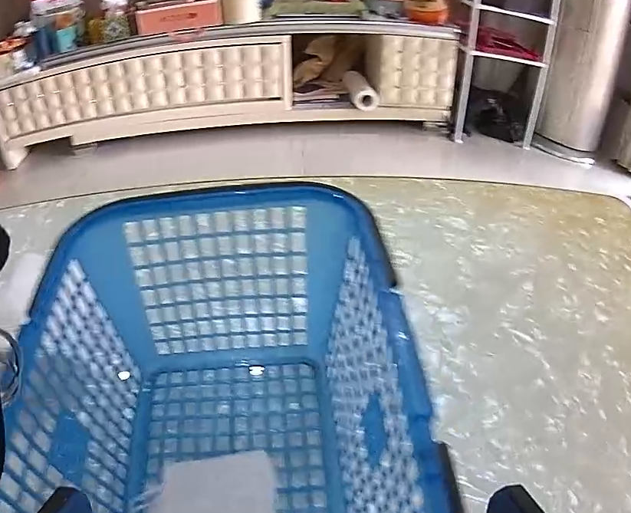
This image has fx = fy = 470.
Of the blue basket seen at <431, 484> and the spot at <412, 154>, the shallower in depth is the blue basket seen at <431, 484>.
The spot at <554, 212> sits 20.0 inches from the camera.
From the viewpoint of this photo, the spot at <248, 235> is 10.9 inches away.
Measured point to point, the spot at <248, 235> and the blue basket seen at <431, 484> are 7.2 inches apart.
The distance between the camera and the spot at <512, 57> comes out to 57.3 inches.
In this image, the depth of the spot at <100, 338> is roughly 10.1 inches.
